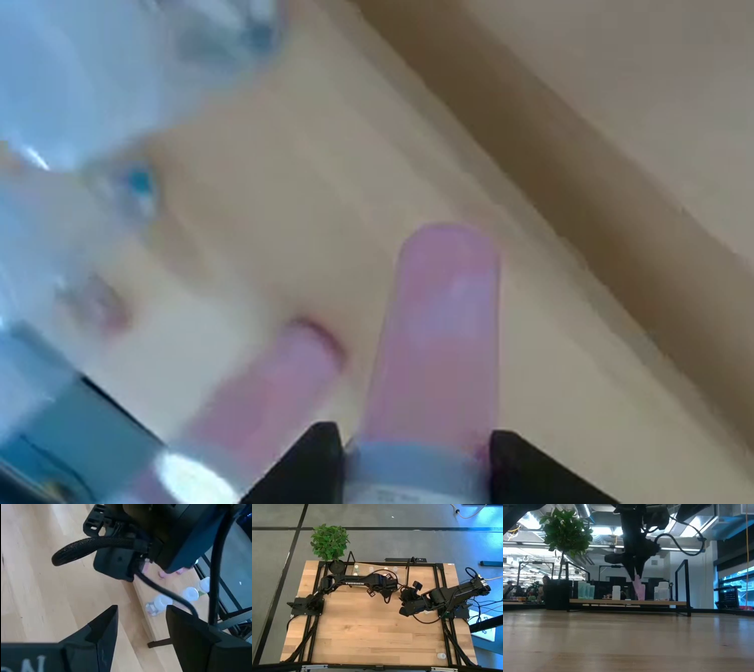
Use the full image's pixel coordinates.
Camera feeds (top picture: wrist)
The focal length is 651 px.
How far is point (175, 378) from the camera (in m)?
0.252
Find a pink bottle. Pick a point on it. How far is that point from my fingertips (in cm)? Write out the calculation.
Where the fingertips would meet: pixel (427, 461), depth ≈ 11.0 cm
Pink bottle: pixel (426, 384), depth ≈ 10.5 cm
Ahead = object depth - fingertip depth = 10.5 - 11.0 = -0.5 cm
Right of the fingertips ≈ -0.1 cm
Down from the fingertips ≈ -1.3 cm
Distance = √(ahead² + right² + down²) = √((-0.5)² + (-0.1)² + (-1.3)²) = 1.4 cm
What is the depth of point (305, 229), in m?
0.182
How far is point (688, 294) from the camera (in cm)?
19.5
